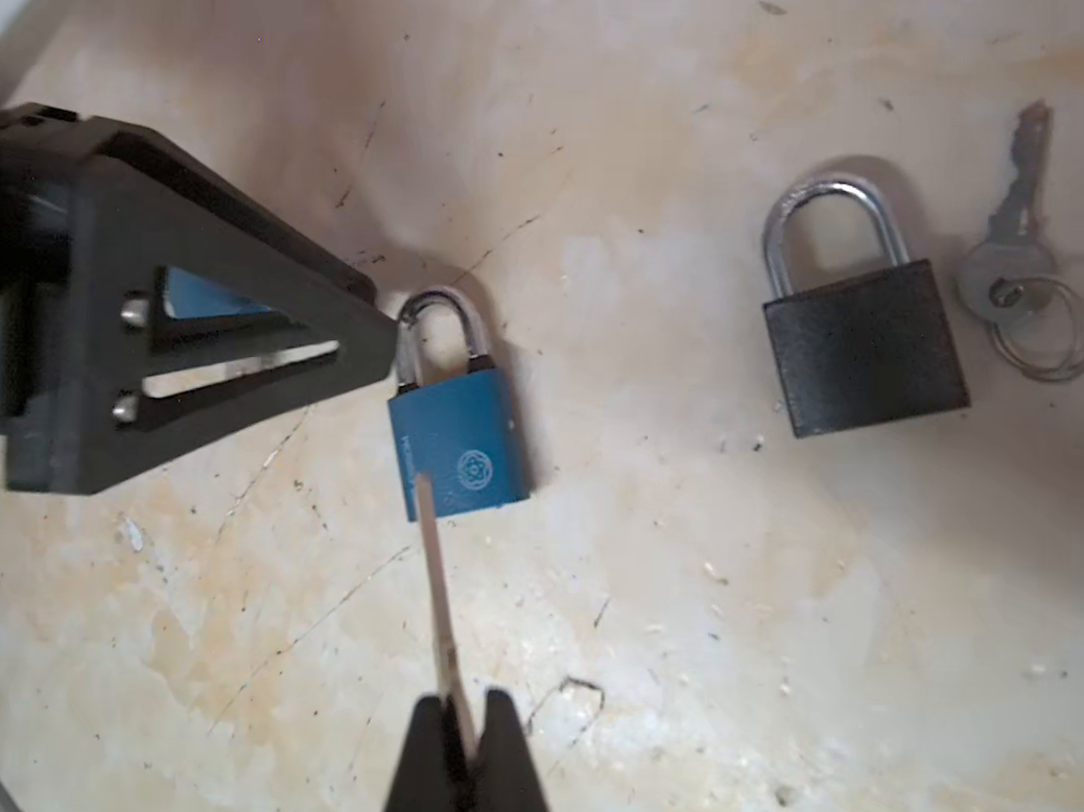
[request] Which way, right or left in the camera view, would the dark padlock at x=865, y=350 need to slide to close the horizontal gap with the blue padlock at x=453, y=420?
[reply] left
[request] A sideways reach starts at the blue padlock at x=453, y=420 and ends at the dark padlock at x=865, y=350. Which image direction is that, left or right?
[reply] right
